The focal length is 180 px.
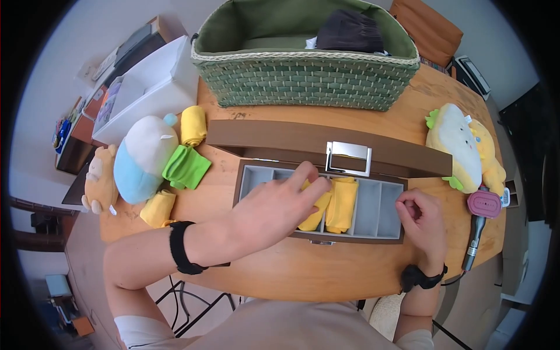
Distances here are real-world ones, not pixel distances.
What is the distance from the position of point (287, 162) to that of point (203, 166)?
0.586 ft

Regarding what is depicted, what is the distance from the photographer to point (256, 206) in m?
0.209

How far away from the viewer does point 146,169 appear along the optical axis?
0.281 m

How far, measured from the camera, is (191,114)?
0.343 metres

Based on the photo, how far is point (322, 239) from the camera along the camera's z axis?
28.2cm

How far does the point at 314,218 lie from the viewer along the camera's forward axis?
0.282 metres

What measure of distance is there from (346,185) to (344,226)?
0.221ft

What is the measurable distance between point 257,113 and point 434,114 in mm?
431

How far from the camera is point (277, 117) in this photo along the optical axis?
36.7 centimetres

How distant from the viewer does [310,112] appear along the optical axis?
0.353 m

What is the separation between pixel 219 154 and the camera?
1.187ft

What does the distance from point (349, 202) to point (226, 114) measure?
320 millimetres

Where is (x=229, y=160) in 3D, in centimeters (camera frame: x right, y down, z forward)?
(-11.2, -4.6, 35.7)

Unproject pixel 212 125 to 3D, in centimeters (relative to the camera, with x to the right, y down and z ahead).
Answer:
(-8.3, -6.7, 18.9)

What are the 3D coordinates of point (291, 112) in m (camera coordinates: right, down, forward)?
(0.016, -0.150, 0.360)

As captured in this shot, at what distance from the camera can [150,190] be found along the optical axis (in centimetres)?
30.2
